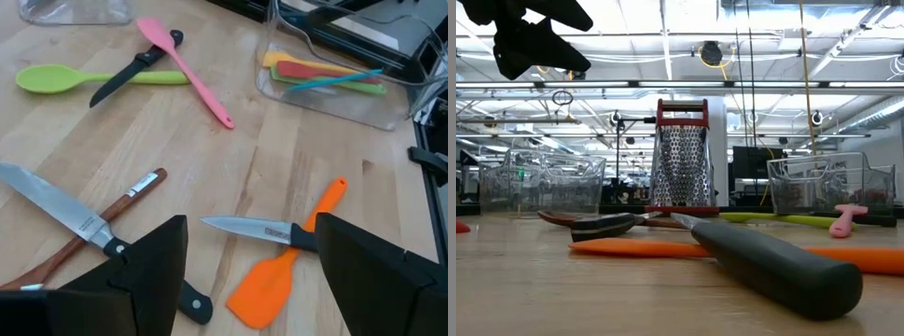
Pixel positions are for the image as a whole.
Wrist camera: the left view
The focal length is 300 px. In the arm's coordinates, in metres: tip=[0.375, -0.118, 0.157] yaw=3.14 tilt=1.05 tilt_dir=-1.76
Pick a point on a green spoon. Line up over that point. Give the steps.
Green spoon: pixel (68, 78)
Where the gripper would land: (172, 319)
Gap right in the image ≈ -0.141 m
Gap up in the image ≈ 0.232 m
Image right, in the arm's axes = (cos(yaw), sin(yaw)) = (cos(3.14), sin(3.14)) = (-1.000, 0.002)
Image up, in the arm's axes = (-sin(yaw), cos(yaw)) = (-0.002, -1.000)
Move = gap right * image right + gap up * image up = -0.141 * (-1.000, 0.002) + 0.232 * (-0.002, -1.000) = (0.141, -0.232) m
Target = tip + move = (0.375, -0.118) + (0.141, -0.232) = (0.516, -0.350) m
Distance to move = sqrt(0.141^2 + (-0.232)^2) = 0.271 m
Already lined up (within 0.02 m)? 0.271 >= 0.02, so no
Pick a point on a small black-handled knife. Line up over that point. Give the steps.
Small black-handled knife: pixel (260, 230)
Where the gripper would land: (172, 319)
Gap right in the image ≈ 0.070 m
Gap up in the image ≈ 0.076 m
Image right, in the arm's axes = (cos(yaw), sin(yaw)) = (cos(3.14), sin(3.14)) = (-1.000, 0.002)
Image up, in the arm's axes = (-sin(yaw), cos(yaw)) = (-0.002, -1.000)
Move = gap right * image right + gap up * image up = 0.070 * (-1.000, 0.002) + 0.076 * (-0.002, -1.000) = (-0.070, -0.076) m
Target = tip + move = (0.375, -0.118) + (-0.070, -0.076) = (0.305, -0.194) m
Distance to move = sqrt((-0.070)^2 + (-0.076)^2) = 0.103 m
Already lined up (within 0.02 m)? 0.103 >= 0.02, so no
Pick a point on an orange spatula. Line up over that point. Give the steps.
Orange spatula: pixel (279, 279)
Where the gripper would land: (172, 319)
Gap right in the image ≈ 0.088 m
Gap up in the image ≈ 0.036 m
Image right, in the arm's axes = (cos(yaw), sin(yaw)) = (cos(3.14), sin(3.14)) = (-1.000, 0.002)
Image up, in the arm's axes = (-sin(yaw), cos(yaw)) = (-0.002, -1.000)
Move = gap right * image right + gap up * image up = 0.088 * (-1.000, 0.002) + 0.036 * (-0.002, -1.000) = (-0.088, -0.036) m
Target = tip + move = (0.375, -0.118) + (-0.088, -0.036) = (0.287, -0.154) m
Distance to move = sqrt((-0.088)^2 + (-0.036)^2) = 0.095 m
Already lined up (within 0.02 m)? 0.095 >= 0.02, so no
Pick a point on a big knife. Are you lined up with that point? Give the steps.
Big knife: pixel (60, 205)
Where the gripper would land: (172, 319)
Gap right in the image ≈ -0.101 m
Gap up in the image ≈ 0.074 m
Image right, in the arm's axes = (cos(yaw), sin(yaw)) = (cos(3.14), sin(3.14)) = (-1.000, 0.002)
Image up, in the arm's axes = (-sin(yaw), cos(yaw)) = (-0.002, -1.000)
Move = gap right * image right + gap up * image up = -0.101 * (-1.000, 0.002) + 0.074 * (-0.002, -1.000) = (0.101, -0.074) m
Target = tip + move = (0.375, -0.118) + (0.101, -0.074) = (0.476, -0.192) m
Distance to move = sqrt(0.101^2 + (-0.074)^2) = 0.125 m
Lined up (within 0.02 m)? 0.125 >= 0.02, so no
